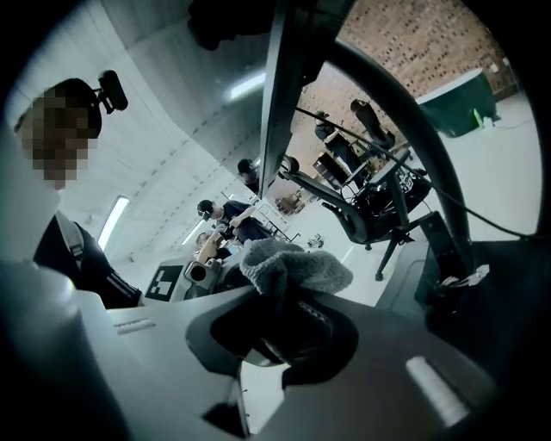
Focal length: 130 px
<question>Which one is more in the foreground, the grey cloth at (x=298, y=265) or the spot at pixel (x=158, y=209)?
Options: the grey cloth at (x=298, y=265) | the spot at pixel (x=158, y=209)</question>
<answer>the grey cloth at (x=298, y=265)</answer>
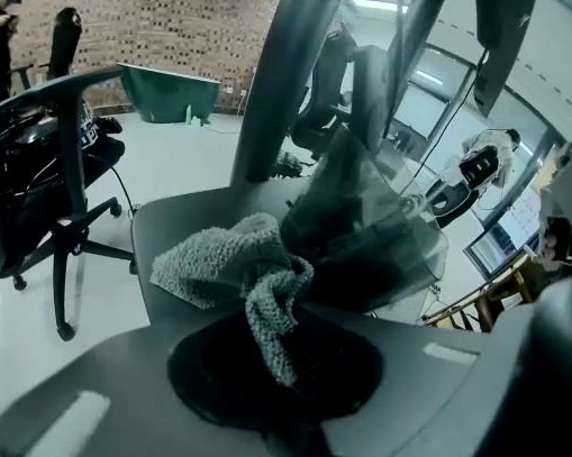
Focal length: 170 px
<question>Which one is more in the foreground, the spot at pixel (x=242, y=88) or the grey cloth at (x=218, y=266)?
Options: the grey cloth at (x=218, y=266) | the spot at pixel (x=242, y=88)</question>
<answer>the grey cloth at (x=218, y=266)</answer>
